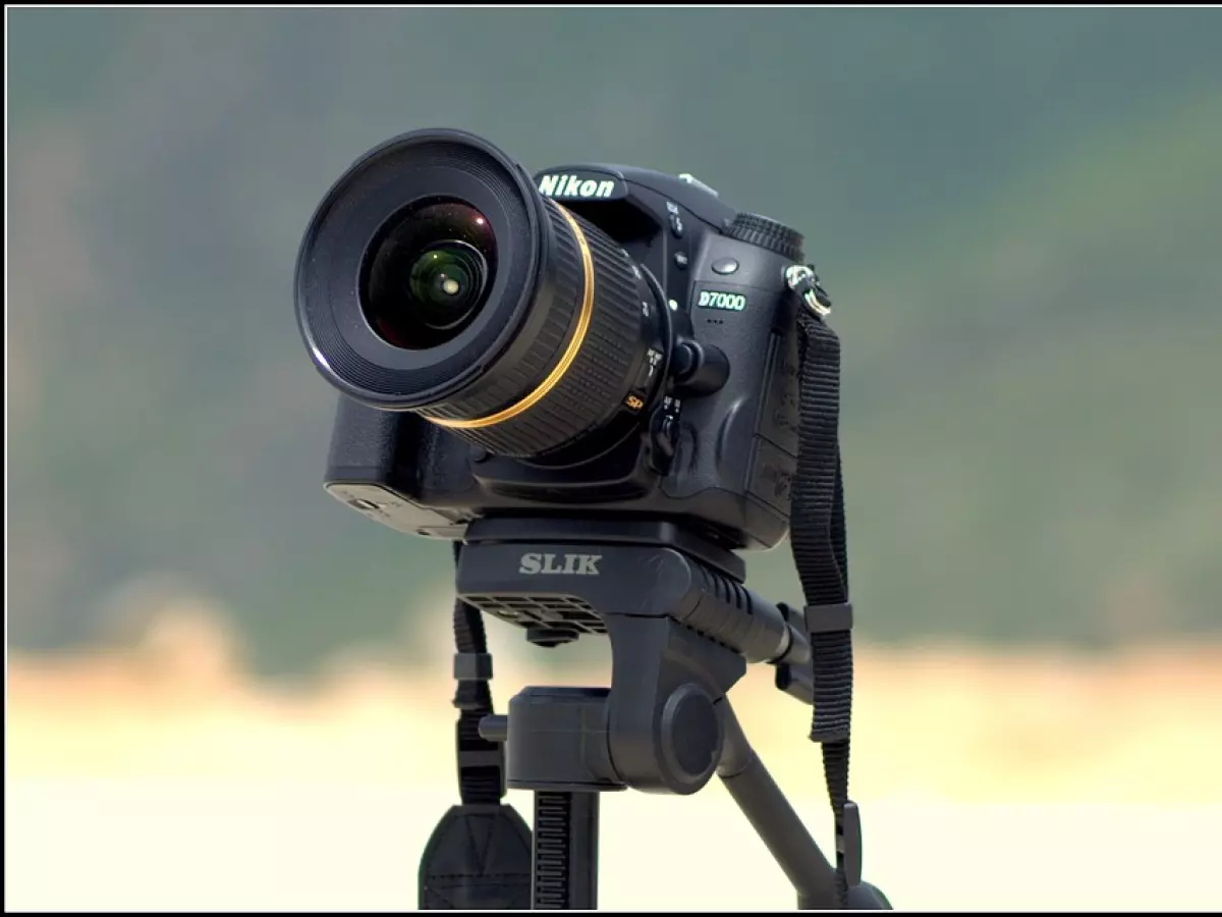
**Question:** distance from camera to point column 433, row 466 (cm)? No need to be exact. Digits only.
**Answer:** 80

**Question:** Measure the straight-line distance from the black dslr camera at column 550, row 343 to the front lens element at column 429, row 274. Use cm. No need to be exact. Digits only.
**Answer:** 5

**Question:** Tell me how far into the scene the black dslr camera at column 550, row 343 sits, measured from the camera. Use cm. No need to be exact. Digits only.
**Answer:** 72

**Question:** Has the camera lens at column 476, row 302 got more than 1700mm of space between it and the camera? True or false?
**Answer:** false

